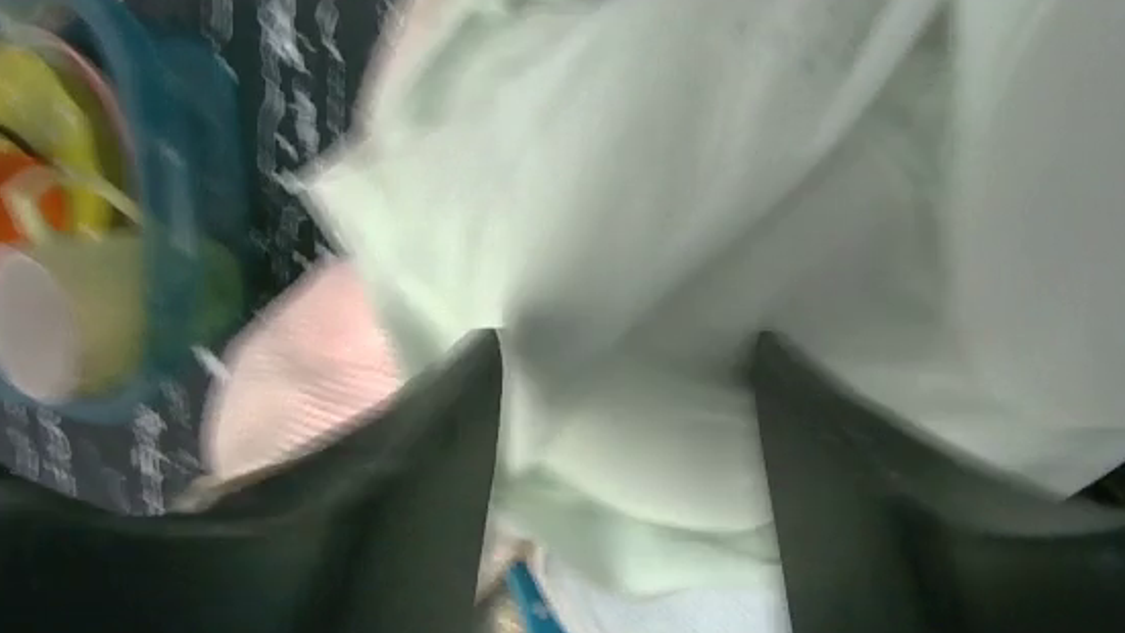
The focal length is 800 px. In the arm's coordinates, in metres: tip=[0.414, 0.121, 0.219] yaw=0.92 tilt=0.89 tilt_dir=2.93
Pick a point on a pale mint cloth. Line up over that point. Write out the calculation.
Pale mint cloth: at (685, 150)
Going straight down, the gripper lands at: (656, 329)
Offset right in the image ≈ 0.005 m
Offset up in the image ≈ 0.036 m
Image right, in the arm's axes = (cos(yaw), sin(yaw)) = (cos(0.92), sin(0.92)) = (0.606, 0.796)
Image up, in the arm's axes = (-sin(yaw), cos(yaw)) = (-0.796, 0.606)
Move = offset right × image right + offset up × image up = 0.005 × (0.606, 0.796) + 0.036 × (-0.796, 0.606) = (-0.026, 0.026) m
Target = tip + move = (0.414, 0.121) + (-0.026, 0.026) = (0.388, 0.147) m
Distance to move = √((-0.026)² + 0.026²) = 0.037 m
Already lined up (within 0.02 m)? 0.037 ≥ 0.02, so no
